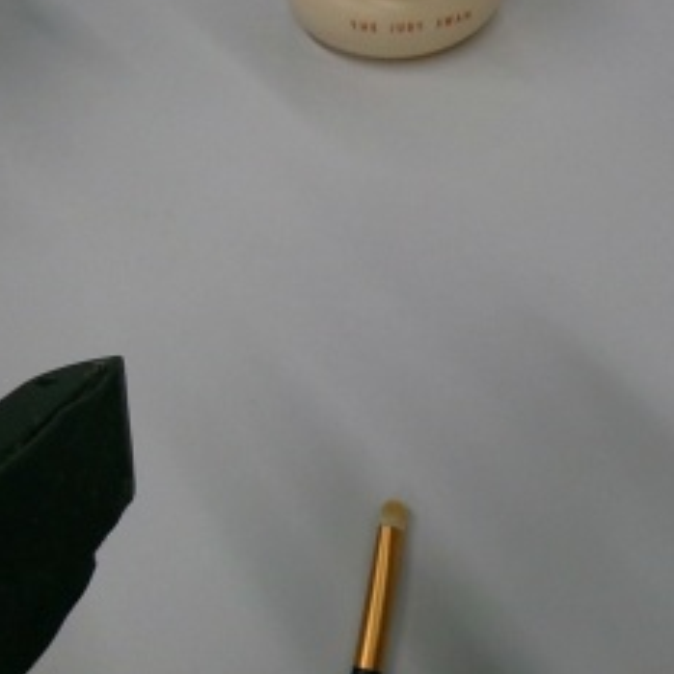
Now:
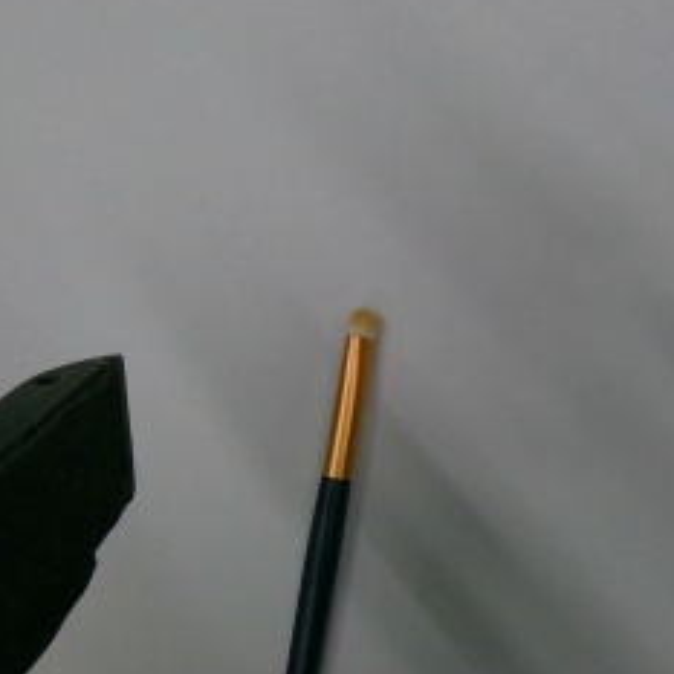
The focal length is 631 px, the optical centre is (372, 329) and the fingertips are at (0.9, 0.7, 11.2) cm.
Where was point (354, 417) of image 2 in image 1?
[384, 608]
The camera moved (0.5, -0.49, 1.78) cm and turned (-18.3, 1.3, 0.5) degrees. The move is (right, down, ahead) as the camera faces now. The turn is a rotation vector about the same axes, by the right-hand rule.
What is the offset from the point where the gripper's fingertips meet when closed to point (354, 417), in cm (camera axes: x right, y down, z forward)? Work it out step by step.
Match in image 1: (384, 608)
Lens distortion: small
With the camera's turn undone = (384, 608) rotated by (18.3, -1.3, -0.5) degrees = (371, 390)
Parallax in y = 390 - 417 = -27 px
Pixels from centre = 390 - 329 = 61 px
Depth = (focal length · move down - pixels from centre · move ahead) / parallax = (631 · (-0.49) - 61 · 1.78) / (-27) = (-309.19 - 108.58) / (-27) = -417.77 / (-27) = 15.5 cm
Right of the camera = (x - centre x) · depth / focal length = (354 - 372) · 15.5 / 631 = -0.4 cm
Down from the camera = (y - centre y) · depth / focal length = (417 - 329) · 15.5 / 631 = 2.2 cm
From the fingertips = (right, down, depth) - fingertips = (-0.4, 2.2, 15.5) - (0.9, 0.7, 11.2) = (-1.3, 1.5, 4.3) cm
Is that point where the fingertips would close? no
